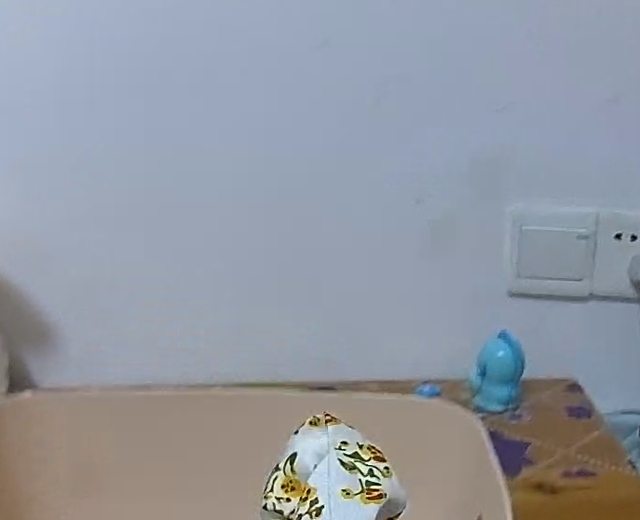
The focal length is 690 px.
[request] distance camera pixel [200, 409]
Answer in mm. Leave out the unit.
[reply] 381
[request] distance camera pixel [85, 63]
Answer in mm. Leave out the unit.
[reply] 633
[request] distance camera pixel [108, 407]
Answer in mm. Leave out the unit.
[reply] 388
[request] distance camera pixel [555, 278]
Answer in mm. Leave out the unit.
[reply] 663
